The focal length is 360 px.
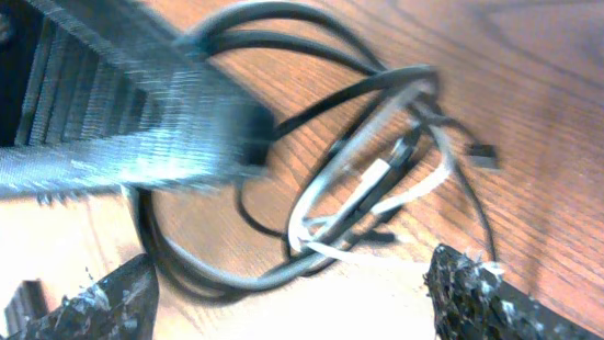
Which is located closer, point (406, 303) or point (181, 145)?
point (181, 145)

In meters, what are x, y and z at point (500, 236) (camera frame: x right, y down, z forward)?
(0.151, 0.050, 0.278)

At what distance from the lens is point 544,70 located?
300 mm

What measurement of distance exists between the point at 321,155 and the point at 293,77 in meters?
0.12

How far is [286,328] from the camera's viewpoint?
0.34m

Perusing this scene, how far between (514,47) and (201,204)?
37.0 cm

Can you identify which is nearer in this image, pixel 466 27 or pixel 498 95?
pixel 498 95

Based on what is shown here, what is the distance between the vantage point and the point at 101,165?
66mm

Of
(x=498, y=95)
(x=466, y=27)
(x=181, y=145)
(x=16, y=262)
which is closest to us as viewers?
(x=181, y=145)

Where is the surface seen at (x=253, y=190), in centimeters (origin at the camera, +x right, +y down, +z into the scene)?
(-5.6, 2.3, 40.7)

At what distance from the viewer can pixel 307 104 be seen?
0.41 meters

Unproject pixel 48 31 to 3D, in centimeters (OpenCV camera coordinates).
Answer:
(-5.1, -2.8, 6.9)

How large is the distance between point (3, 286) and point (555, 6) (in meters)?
0.88

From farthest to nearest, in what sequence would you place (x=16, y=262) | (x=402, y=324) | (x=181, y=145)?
(x=16, y=262) > (x=402, y=324) > (x=181, y=145)

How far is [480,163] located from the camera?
301 mm

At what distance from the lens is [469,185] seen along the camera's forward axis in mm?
300

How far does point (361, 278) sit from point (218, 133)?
0.28 metres

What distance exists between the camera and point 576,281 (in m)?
0.25

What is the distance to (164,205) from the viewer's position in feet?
1.56

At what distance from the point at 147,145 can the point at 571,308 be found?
0.958 ft

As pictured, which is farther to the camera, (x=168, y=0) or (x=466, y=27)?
(x=168, y=0)

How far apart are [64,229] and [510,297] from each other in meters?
0.67

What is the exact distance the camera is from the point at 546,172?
0.907 feet
